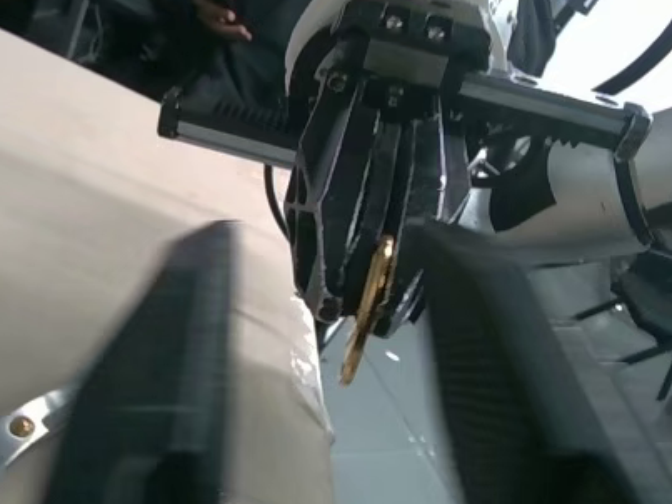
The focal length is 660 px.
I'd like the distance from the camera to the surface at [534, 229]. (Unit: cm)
About 35.1 centimeters
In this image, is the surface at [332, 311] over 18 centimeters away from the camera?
No
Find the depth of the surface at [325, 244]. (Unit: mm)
About 109 millimeters
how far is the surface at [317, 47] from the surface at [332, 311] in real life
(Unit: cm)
About 8.9 centimeters
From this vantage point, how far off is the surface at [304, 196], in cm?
About 12.5 centimeters
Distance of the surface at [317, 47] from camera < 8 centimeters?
No
